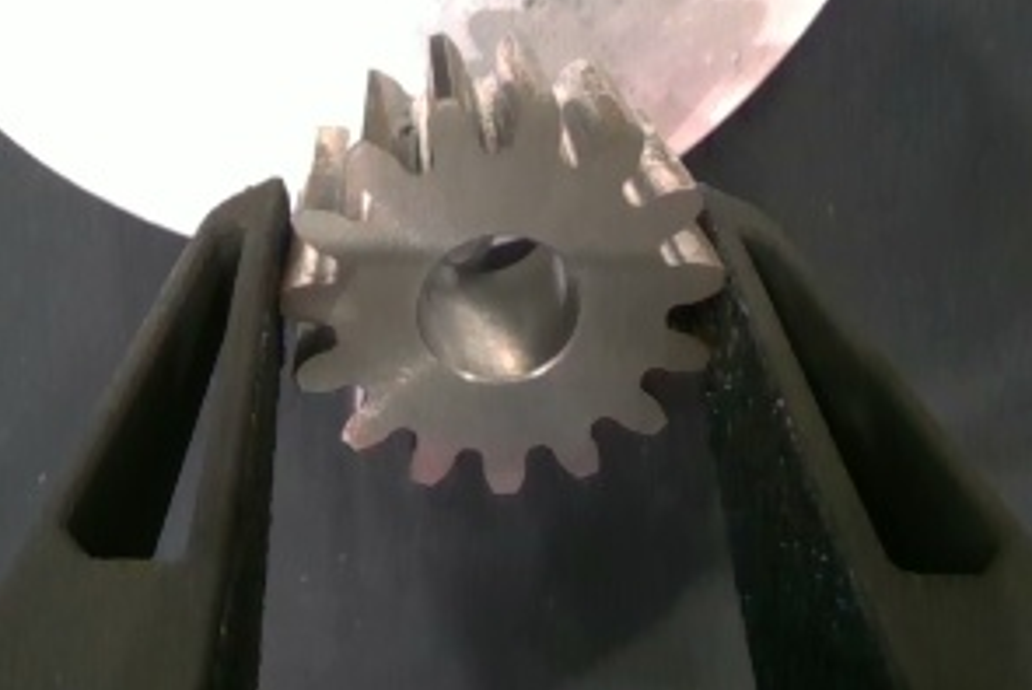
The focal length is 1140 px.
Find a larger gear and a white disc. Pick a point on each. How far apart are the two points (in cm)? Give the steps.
Larger gear: pixel (495, 299), depth ≈ 11.9 cm
White disc: pixel (152, 33), depth ≈ 15.3 cm
Offset across the image ≈ 5.5 cm
Depth offset = 15.3 - 11.9 = 3.4 cm
Total distance = sqrt(offset across the image^2 + depth offset^2) = sqrt(5.5^2 + 3.4^2) = 6.5 cm
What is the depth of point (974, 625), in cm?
7.3
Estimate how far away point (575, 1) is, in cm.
15.2
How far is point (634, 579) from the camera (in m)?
0.198
